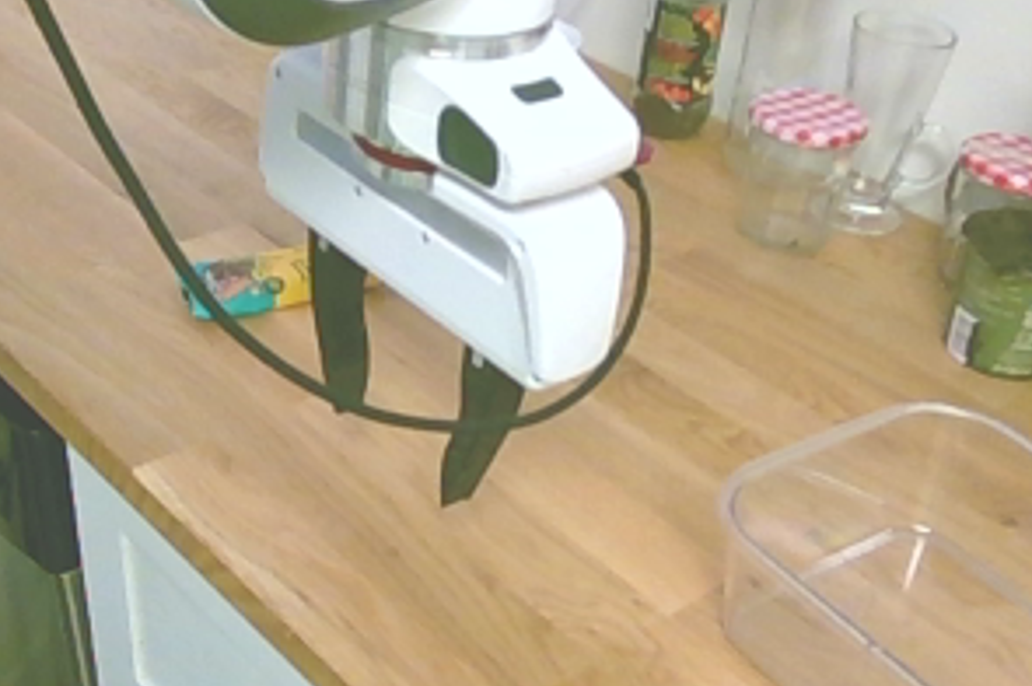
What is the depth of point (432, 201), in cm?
55.3
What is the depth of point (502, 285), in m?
0.53
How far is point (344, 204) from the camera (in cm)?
59.4
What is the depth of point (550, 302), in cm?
51.3
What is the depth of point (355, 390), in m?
0.67
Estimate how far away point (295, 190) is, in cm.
61.9
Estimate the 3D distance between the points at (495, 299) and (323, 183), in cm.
11.3
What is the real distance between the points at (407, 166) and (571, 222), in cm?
7.5
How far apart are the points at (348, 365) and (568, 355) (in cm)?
16.4
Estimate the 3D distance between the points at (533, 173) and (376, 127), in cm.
7.3
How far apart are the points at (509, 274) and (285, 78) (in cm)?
15.0
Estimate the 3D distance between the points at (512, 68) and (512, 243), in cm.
6.4
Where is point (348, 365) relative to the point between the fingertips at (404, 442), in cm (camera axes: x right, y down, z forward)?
-2.7, -3.7, 0.4
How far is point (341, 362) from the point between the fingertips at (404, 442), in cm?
4.9
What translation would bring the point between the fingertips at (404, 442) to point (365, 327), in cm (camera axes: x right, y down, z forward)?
-1.8, -5.5, -0.2
